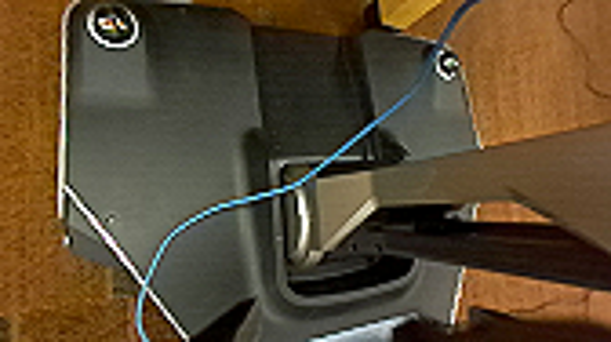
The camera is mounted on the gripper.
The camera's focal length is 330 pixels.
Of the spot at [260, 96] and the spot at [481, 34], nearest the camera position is the spot at [260, 96].
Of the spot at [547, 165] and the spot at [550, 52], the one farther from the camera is the spot at [550, 52].
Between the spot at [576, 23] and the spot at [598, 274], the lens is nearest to the spot at [598, 274].
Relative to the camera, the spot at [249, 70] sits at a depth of forty-five centimetres.
